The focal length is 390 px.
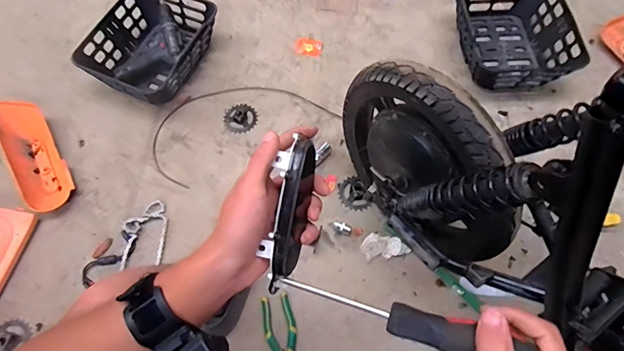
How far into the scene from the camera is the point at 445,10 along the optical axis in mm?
1163

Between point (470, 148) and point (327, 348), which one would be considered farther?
point (327, 348)

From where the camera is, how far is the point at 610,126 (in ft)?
0.943

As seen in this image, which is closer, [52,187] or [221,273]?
[221,273]

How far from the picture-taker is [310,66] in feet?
3.583

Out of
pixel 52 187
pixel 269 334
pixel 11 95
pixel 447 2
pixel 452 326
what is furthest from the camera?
pixel 447 2

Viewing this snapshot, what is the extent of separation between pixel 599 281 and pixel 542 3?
84.5 cm

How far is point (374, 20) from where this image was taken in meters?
1.151

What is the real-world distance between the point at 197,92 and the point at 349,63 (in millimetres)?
412

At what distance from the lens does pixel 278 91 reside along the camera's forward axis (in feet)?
3.470

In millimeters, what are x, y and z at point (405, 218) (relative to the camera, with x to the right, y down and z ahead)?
(156, 73, 660)

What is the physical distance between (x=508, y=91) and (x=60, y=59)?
4.028 ft

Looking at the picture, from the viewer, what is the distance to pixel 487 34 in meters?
1.136

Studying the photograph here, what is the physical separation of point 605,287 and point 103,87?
1159 mm

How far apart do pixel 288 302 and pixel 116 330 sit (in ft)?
1.690

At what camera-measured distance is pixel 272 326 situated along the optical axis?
0.777 m

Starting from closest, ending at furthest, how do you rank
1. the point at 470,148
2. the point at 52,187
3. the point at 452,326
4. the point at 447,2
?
1. the point at 452,326
2. the point at 470,148
3. the point at 52,187
4. the point at 447,2

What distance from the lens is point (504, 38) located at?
1.130 metres

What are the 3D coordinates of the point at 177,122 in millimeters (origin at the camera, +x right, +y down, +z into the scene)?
(-350, -138, 999)

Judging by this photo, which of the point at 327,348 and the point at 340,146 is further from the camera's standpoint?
the point at 340,146

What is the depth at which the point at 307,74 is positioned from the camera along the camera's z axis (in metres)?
1.082

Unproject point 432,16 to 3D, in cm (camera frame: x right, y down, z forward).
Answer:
(34.7, -46.3, 115.1)

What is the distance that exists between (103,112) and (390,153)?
0.766 meters
